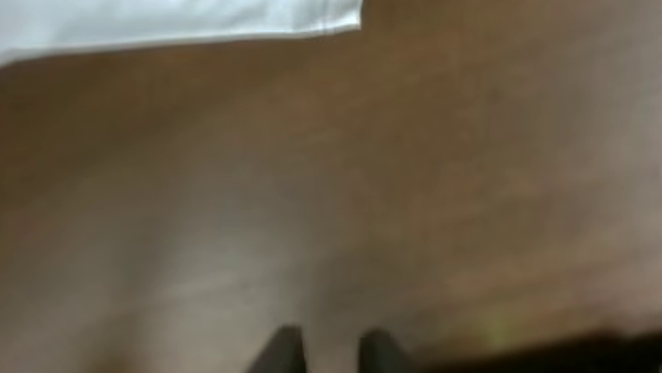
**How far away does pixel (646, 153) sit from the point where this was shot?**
28.5 cm.

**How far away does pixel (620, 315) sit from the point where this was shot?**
34.3 cm.

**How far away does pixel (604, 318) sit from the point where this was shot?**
34.8 cm.

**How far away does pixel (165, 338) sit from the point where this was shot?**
44.4 cm.

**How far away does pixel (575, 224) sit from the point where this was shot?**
31.6 cm.

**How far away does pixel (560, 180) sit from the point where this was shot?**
30.3 cm.

